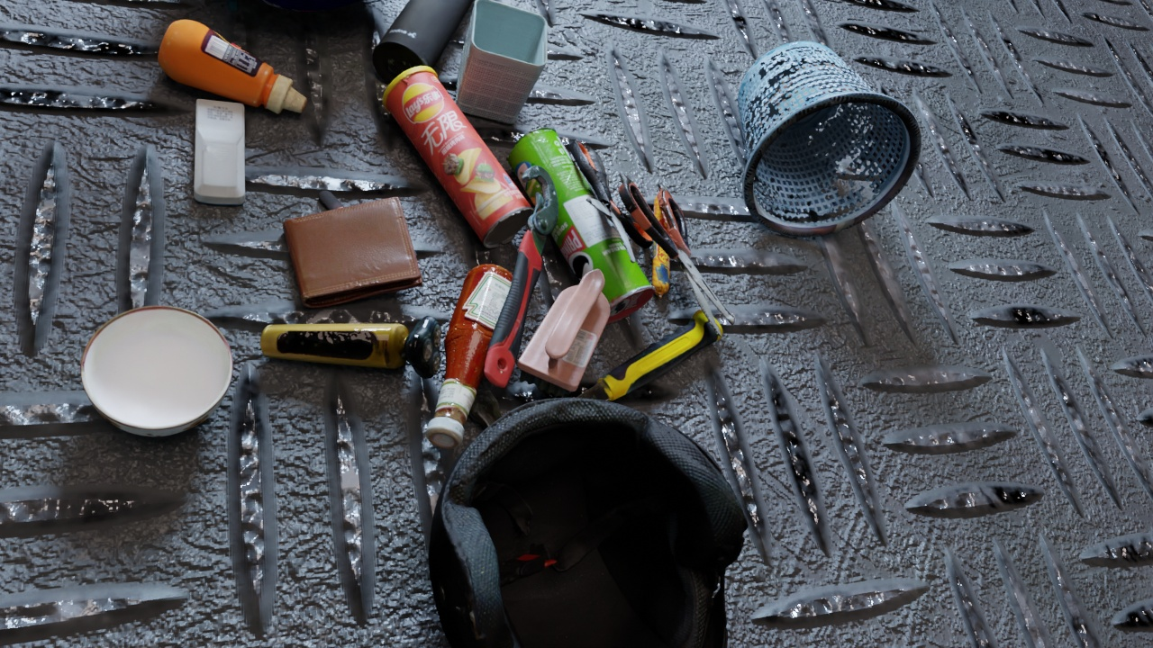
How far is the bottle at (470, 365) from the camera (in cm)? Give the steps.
Edges: (492, 263), (435, 446)
Actual size parallel to the image plane ≈ 18.9 cm
Size in pixels = √((492 - 435)² + (446 - 263)²) = 192 px
Focal length ≈ 830 px
Depth = focal length · actual size / size in pixels = 830 · 18.9 / 192 = 81.7 cm
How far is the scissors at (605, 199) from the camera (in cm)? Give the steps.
Edges: (569, 140), (645, 251)
Actual size parallel to the image plane ≈ 15.1 cm
Size in pixels = √((645 - 569)² + (251 - 140)²) = 135 px
Depth = focal length · actual size / size in pixels = 830 · 15.1 / 135 = 92.8 cm
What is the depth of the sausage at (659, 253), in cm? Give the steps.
Edges: (660, 193), (658, 297)
Actual size parallel to the image plane ≈ 12.9 cm
Size in pixels = √((660 - 658)² + (297 - 193)²) = 104 px
Depth = focal length · actual size / size in pixels = 830 · 12.9 / 104 = 103.0 cm
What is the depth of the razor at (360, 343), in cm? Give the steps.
Edges: (261, 347), (438, 347)
Actual size parallel to the image plane ≈ 16.9 cm
Size in pixels = 438 - 261 = 177 px
Depth = focal length · actual size / size in pixels = 830 · 16.9 / 177 = 79.2 cm
